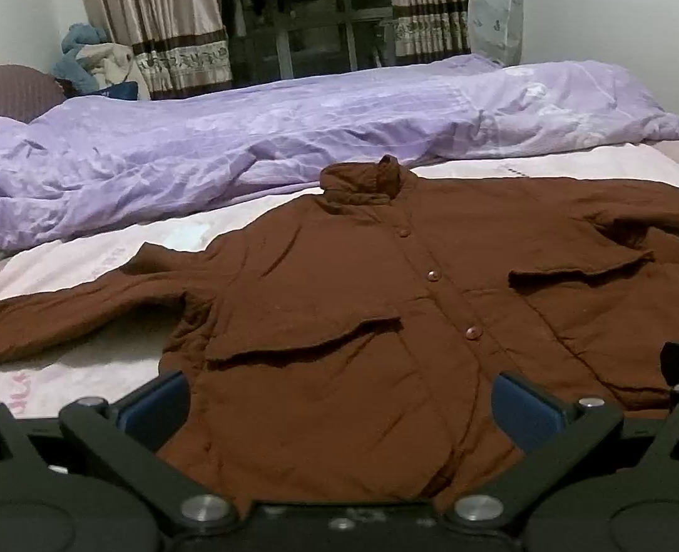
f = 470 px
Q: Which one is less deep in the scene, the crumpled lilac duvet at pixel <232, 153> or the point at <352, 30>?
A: crumpled lilac duvet at pixel <232, 153>
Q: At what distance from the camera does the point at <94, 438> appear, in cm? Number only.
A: 7.7
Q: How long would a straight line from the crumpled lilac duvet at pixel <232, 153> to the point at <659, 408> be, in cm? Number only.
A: 81.3
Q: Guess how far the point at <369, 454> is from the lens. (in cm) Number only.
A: 30.2
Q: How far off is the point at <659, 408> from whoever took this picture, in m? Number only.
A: 0.280
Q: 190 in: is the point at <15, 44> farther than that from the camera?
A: Nope.
